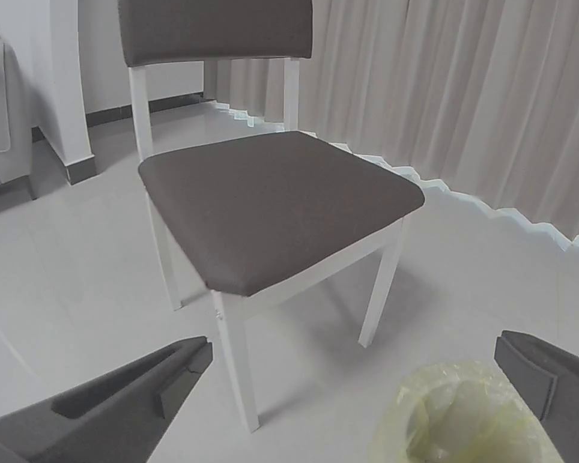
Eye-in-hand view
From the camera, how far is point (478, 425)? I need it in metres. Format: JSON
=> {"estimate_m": 0.409}
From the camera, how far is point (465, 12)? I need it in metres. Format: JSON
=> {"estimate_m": 0.963}
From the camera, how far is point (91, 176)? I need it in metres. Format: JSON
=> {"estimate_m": 1.316}
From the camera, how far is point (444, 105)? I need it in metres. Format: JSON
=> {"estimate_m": 1.215}
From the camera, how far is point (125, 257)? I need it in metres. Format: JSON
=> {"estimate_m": 0.952}
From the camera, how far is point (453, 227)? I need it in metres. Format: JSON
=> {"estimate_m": 1.171}
